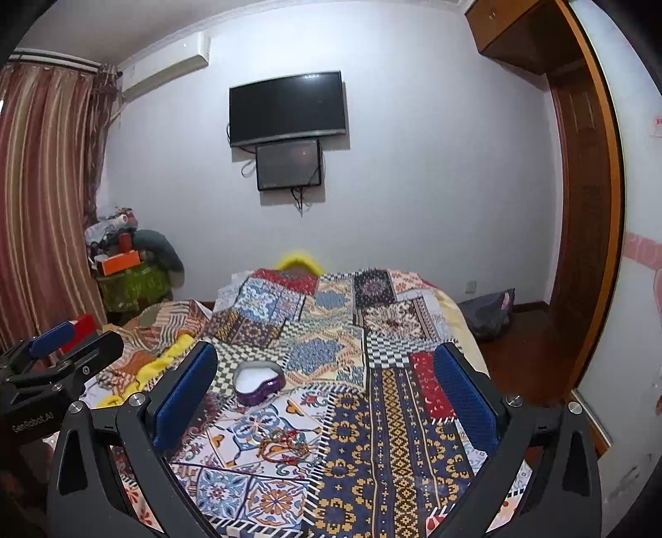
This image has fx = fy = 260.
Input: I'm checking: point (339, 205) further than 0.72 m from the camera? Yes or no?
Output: yes
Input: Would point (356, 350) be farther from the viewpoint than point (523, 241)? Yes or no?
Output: no
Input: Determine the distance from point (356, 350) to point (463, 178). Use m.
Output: about 1.46 m
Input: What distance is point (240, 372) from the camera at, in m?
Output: about 0.48 m
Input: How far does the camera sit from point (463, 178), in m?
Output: about 1.42 m
